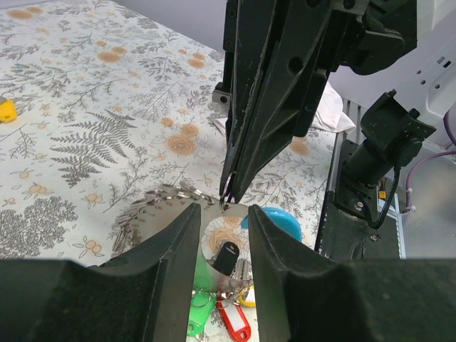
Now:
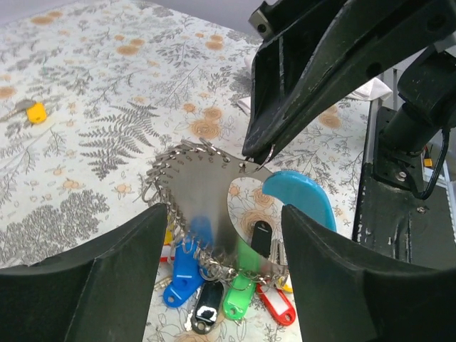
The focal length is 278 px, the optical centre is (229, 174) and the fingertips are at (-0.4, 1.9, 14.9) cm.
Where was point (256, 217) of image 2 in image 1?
[224, 236]
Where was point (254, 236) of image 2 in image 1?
[220, 254]
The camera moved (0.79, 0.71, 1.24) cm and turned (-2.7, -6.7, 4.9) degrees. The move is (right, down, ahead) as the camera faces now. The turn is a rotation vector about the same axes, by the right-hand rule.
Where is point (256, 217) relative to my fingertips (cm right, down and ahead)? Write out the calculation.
Match in image 1: (224, 236)
Lens distortion: small
Corrected for the turn = (224, 236) rotated by (2.7, 6.7, -4.9) degrees = (261, 222)
Shift in x = 261 - 256 = 5 px, too small to triangulate
Estimated depth ≈ 32.4 cm
Right of the camera = (x - centre x) × depth / focal length = (256 - 229) × 32.4 / 278 = 3.1 cm
Down from the camera = (y - centre y) × depth / focal length = (217 - 174) × 32.4 / 278 = 5.0 cm
Offset = (right, down, depth) - fingertips = (3.1, 5.0, 32.4) - (-0.4, 1.9, 14.9) = (3.5, 3.1, 17.5) cm
Is that point where the fingertips would close? no
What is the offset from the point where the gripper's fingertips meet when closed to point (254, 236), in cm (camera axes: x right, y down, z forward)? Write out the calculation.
Match in image 1: (220, 254)
Lens distortion: small
Corrected for the turn = (220, 254) rotated by (2.7, 6.7, -4.9) degrees = (259, 239)
Shift in x = 259 - 254 = 5 px, too small to triangulate
Estimated depth ≈ 29.9 cm
Right of the camera = (x - centre x) × depth / focal length = (254 - 229) × 29.9 / 278 = 2.7 cm
Down from the camera = (y - centre y) × depth / focal length = (236 - 174) × 29.9 / 278 = 6.7 cm
Offset = (right, down, depth) - fingertips = (2.7, 6.7, 29.9) - (-0.4, 1.9, 14.9) = (3.1, 4.8, 15.0) cm
Is that point where the fingertips would close? no
